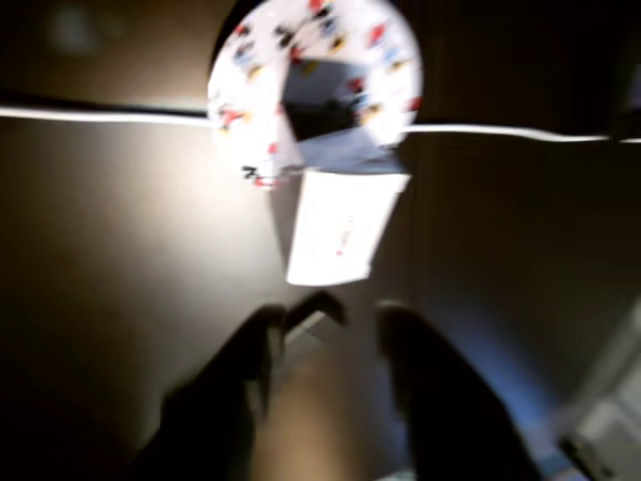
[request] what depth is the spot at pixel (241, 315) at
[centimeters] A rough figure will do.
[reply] 25 cm
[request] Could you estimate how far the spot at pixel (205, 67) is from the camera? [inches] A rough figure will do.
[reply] 6 in
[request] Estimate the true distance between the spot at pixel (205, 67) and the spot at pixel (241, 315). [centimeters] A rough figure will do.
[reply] 21 cm
